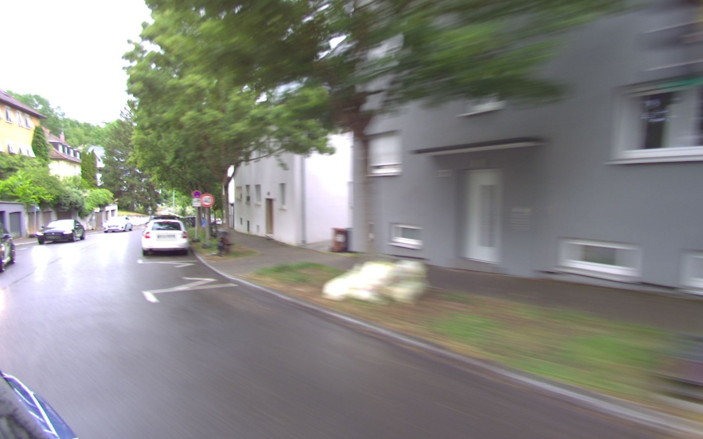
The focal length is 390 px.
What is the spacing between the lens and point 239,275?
9927 mm

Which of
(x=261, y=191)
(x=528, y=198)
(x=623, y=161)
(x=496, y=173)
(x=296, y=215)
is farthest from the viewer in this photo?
(x=261, y=191)

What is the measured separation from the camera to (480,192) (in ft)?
28.8

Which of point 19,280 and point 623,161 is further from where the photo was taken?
point 19,280

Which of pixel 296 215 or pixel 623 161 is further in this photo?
pixel 296 215

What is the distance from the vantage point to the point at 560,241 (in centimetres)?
722

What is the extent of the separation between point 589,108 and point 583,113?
0.13 m

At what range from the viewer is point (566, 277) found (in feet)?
23.7

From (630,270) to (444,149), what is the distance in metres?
4.08

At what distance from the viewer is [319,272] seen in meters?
9.50

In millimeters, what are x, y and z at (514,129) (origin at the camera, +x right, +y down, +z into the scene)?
(3285, -1762, 7845)

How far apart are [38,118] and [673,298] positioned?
58.0m

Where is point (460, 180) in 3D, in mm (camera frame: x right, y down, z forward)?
(2536, -882, 8990)

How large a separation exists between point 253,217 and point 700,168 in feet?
80.4

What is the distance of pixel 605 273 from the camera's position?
21.8 ft

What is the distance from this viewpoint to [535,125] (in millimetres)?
7471

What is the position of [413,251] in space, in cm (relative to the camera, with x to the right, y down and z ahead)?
(165, 83, 1039)

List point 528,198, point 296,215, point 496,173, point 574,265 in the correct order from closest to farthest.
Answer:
point 574,265 → point 528,198 → point 496,173 → point 296,215

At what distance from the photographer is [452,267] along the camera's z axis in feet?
30.4

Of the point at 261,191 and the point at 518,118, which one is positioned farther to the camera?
the point at 261,191

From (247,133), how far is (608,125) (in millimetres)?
9892

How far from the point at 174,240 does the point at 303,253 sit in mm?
5253

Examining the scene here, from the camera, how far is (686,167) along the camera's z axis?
224 inches
